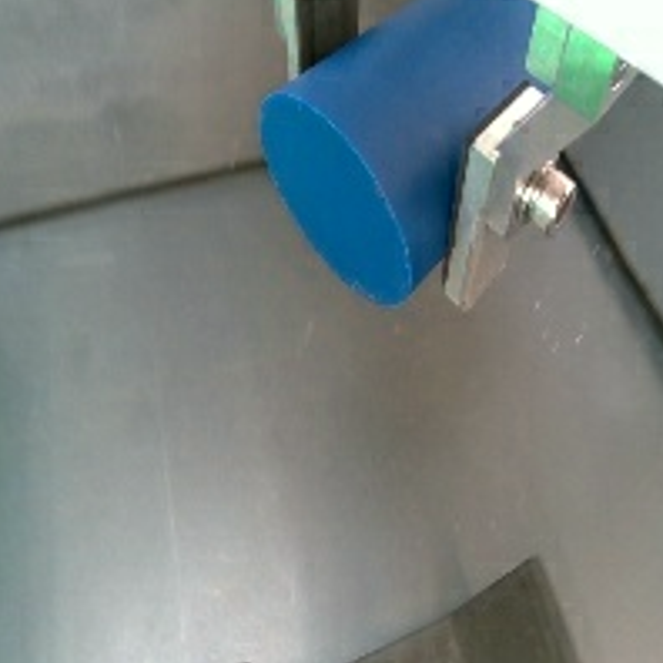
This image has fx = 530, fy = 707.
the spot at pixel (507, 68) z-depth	13 centimeters.
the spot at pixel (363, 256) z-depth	14 centimeters.
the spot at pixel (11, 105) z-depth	28 centimeters.
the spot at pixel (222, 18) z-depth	29 centimeters.
